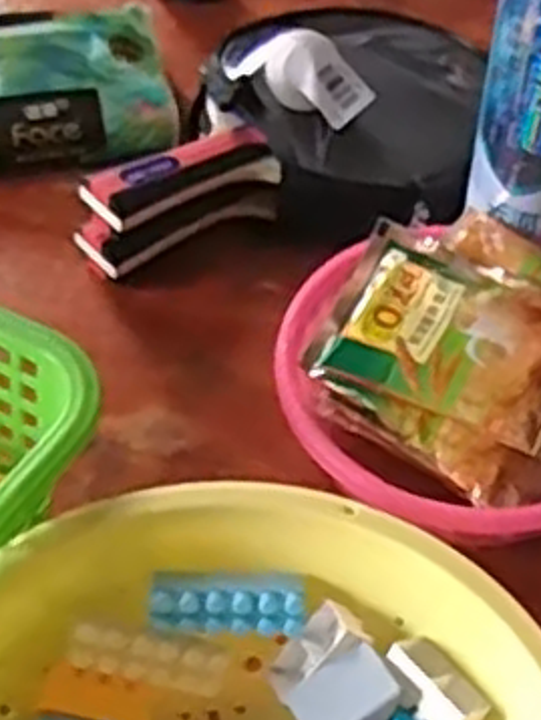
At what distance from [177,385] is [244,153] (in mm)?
129

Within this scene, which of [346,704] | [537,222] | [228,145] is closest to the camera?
[346,704]

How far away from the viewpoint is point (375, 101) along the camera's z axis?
2.085 ft

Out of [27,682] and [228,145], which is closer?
[27,682]

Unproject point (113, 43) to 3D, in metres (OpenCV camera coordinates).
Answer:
(-0.081, -0.165, 0.669)

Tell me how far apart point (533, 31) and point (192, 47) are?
1.023 ft

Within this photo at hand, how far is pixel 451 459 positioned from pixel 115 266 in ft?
0.682

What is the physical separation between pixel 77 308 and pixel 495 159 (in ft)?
0.714

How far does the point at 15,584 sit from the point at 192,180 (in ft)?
0.816

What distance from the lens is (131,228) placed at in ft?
1.978

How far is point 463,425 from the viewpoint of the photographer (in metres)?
0.494

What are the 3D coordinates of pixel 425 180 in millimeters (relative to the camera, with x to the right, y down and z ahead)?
(80, -92, 624)

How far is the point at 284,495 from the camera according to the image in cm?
45.8

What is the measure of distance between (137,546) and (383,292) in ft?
0.522

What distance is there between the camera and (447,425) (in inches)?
19.69

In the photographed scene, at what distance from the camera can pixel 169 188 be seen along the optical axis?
1.997 ft

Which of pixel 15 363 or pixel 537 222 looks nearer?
pixel 15 363

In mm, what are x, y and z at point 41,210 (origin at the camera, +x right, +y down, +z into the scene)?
(-119, -77, 658)

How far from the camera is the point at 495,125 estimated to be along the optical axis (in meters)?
0.559

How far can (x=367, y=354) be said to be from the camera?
517 millimetres

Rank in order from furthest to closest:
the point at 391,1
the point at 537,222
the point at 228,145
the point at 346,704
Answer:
the point at 391,1 > the point at 228,145 > the point at 537,222 > the point at 346,704

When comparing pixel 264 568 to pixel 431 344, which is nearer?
pixel 264 568

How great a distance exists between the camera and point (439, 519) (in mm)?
494
